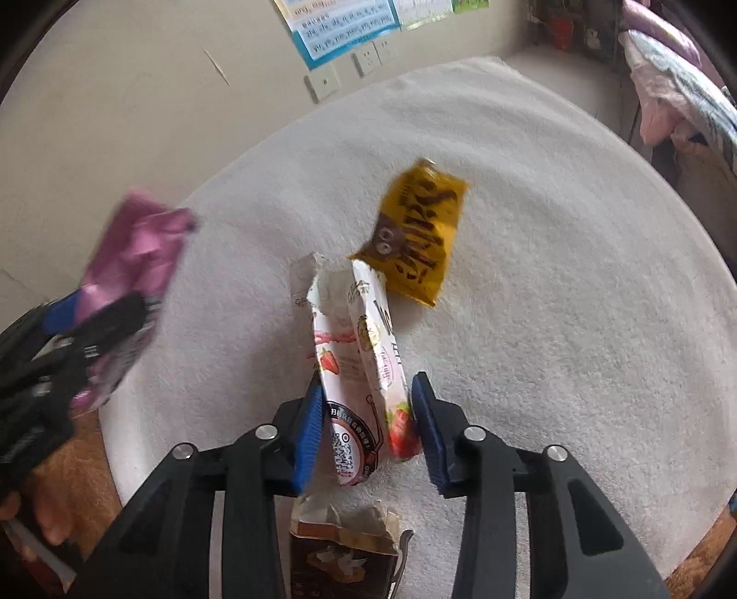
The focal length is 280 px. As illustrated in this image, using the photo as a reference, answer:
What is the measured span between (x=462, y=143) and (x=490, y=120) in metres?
0.049

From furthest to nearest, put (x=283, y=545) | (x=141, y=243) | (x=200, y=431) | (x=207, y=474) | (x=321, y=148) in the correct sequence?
1. (x=321, y=148)
2. (x=200, y=431)
3. (x=283, y=545)
4. (x=141, y=243)
5. (x=207, y=474)

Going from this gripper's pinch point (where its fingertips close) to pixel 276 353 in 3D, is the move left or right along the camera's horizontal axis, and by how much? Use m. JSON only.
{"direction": "left", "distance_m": 0.057}

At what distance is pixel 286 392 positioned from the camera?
15.1 cm

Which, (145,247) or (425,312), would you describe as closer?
(145,247)

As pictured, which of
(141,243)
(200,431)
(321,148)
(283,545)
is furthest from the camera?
(321,148)

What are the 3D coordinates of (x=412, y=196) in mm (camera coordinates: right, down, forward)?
(20, -53, 122)

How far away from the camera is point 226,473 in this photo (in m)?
0.063

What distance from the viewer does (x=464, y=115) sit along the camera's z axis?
0.198 metres

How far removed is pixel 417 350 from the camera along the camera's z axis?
0.457 ft

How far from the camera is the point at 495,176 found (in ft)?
0.542

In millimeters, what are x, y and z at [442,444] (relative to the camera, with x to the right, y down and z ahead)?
(22, 39, 74)

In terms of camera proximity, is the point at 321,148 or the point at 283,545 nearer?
the point at 283,545

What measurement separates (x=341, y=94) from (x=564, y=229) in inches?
29.35

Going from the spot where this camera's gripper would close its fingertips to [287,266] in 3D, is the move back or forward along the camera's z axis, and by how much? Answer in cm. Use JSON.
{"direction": "forward", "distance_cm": 5.5}

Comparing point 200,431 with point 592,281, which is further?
point 200,431

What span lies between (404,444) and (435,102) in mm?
284

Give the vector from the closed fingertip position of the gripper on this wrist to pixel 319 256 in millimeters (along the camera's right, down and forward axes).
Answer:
(-25, -63, 6)

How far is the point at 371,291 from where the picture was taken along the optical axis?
0.394 feet

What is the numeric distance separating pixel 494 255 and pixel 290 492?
0.147 meters

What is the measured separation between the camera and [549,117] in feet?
0.568

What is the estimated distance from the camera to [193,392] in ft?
0.559

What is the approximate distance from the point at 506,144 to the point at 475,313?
147 mm

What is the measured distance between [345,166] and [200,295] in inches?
6.24

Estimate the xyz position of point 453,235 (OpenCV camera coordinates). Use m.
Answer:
(0.040, -0.035, 0.126)

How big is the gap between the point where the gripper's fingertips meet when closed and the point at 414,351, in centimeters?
2.9

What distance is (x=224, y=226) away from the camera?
0.226 metres
